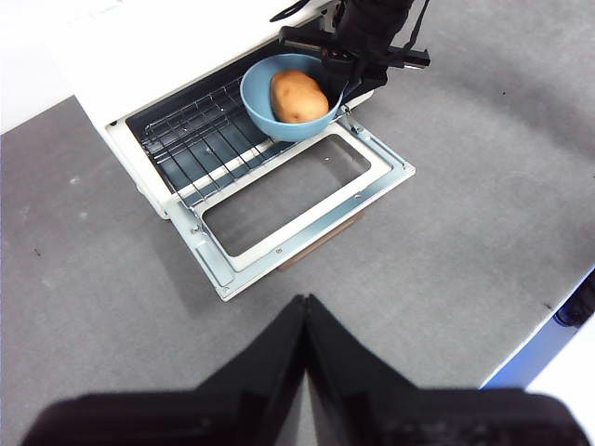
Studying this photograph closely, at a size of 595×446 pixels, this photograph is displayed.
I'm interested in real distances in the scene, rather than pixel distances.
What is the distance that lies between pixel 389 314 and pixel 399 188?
0.18 m

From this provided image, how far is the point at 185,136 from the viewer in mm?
617

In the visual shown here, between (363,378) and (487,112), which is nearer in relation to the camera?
(363,378)

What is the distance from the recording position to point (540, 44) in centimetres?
70.2

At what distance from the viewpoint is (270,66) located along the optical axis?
1.791 feet

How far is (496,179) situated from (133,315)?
1.652 ft

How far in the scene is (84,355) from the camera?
1.645 feet

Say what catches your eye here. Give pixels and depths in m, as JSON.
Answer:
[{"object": "smooth orange-brown oval potato", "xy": [297, 96], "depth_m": 0.516}]

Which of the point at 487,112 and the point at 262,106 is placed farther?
the point at 487,112

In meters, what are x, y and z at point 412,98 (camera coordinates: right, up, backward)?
(0.170, 0.197, -0.667)

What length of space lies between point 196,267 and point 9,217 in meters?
0.31

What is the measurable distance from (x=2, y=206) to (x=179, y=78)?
403 mm

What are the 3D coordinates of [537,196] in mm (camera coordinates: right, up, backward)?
(303, 36, -552)

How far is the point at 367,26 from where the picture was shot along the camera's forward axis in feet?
1.41

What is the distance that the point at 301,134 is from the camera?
528mm

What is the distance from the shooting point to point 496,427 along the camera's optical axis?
0.168 ft

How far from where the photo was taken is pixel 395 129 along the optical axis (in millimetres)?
638

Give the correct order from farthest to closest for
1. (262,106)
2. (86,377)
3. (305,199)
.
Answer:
1. (305,199)
2. (262,106)
3. (86,377)
